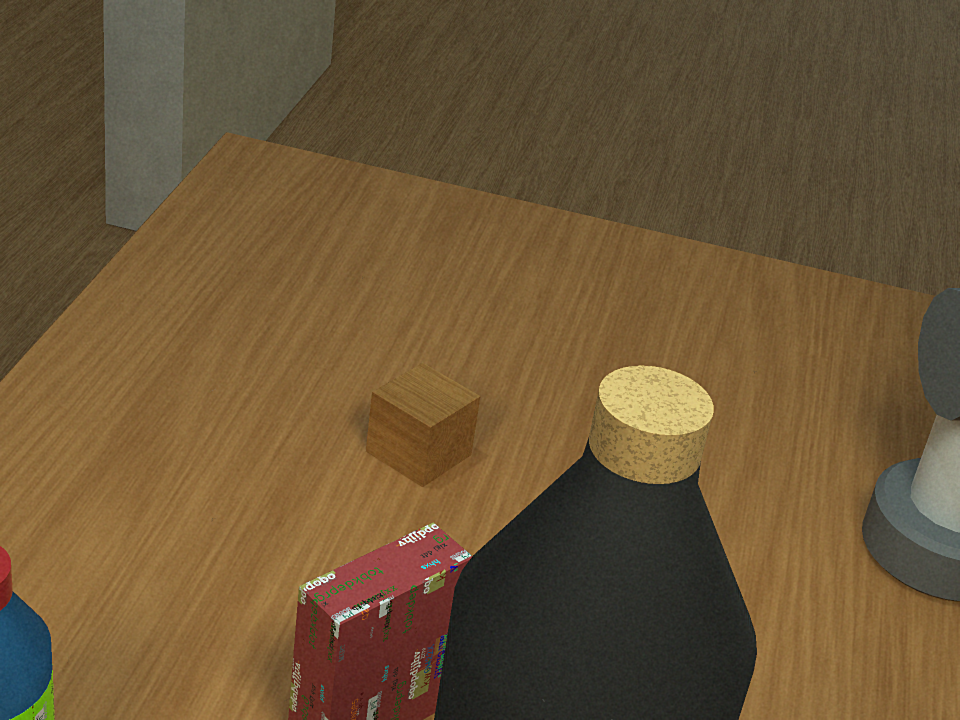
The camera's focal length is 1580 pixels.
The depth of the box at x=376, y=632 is 0.655 m.
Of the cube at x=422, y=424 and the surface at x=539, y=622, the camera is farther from the cube at x=422, y=424.
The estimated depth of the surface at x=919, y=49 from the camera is 3.753 m.
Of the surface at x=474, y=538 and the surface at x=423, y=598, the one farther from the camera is the surface at x=474, y=538.
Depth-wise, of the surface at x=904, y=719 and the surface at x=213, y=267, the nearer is the surface at x=904, y=719.
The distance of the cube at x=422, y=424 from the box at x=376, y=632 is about 0.198 m.
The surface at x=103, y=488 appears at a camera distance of 0.823 m.
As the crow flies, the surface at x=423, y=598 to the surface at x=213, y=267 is 0.408 m.
